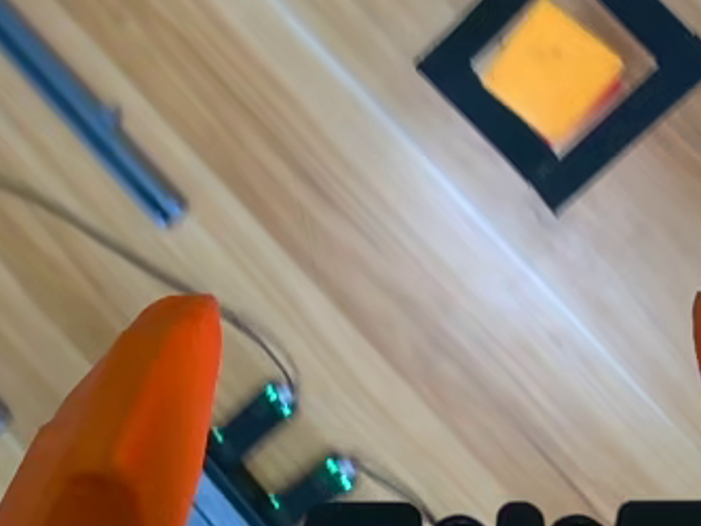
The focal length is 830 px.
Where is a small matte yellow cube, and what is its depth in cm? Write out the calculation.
Location: (550, 72)
Edge pixels: (507, 35), (596, 109)
Span in the image = sqrt((596 - 507)^2 + (109 - 35)^2) = 116 px
True span ≈ 4.5 cm
Distance from the camera = focal length * true span / span in the image = 830 * 4.5 / 116 = 32.2 cm
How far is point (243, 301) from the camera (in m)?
0.46
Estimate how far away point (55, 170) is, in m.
0.47
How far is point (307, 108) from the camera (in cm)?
42.6
